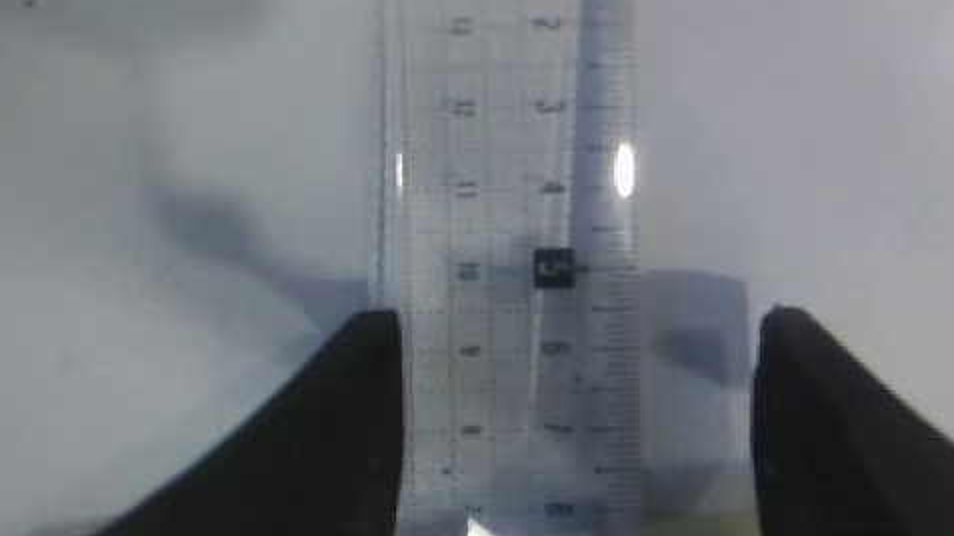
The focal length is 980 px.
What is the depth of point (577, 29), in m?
0.121
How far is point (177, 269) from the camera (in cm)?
12.5
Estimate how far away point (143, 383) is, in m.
0.128
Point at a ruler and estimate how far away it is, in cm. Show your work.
Pixel: (509, 275)
Opposite edges: (378, 225), (632, 224)
Span in pixels = sqrt((632 - 378)^2 + (225 - 224)^2) = 254 px
Actual span: about 3.2 cm
Distance = focal length * actual span / span in pixels = 980 * 3.2 / 254 = 12.3 cm
